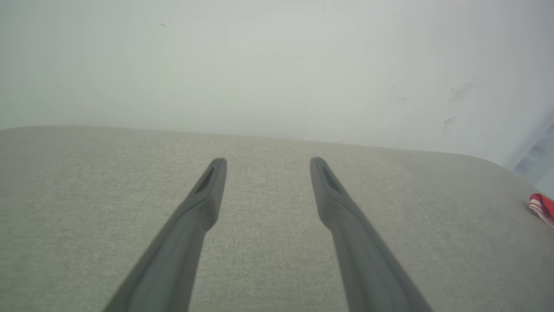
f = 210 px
the surface at (x=214, y=94) observed depth	54.0 cm.
the surface at (x=395, y=190) range from camera	31.4 cm.
distance camera to the surface at (x=245, y=161)	32.7 cm.
the surface at (x=271, y=268) depth	18.9 cm.
the surface at (x=312, y=261) camera distance	20.1 cm.
camera-to-surface at (x=456, y=231) distance	25.9 cm.
